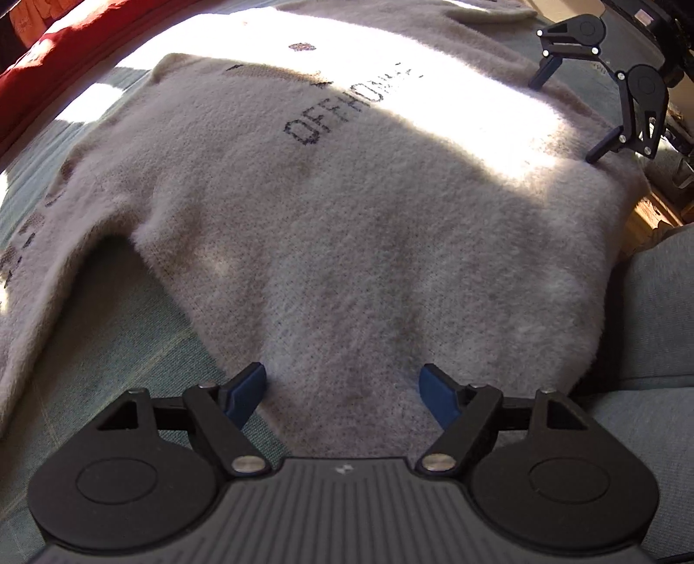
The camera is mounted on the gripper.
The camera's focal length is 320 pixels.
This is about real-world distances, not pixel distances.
point (163, 73) distance from point (556, 190) ... 43.5 cm.
more distant: point (531, 424) or point (551, 300) ... Point (551, 300).
point (163, 73) depth from viewpoint ... 28.0 cm.
more distant: point (334, 422) or point (459, 263) ... Point (459, 263).
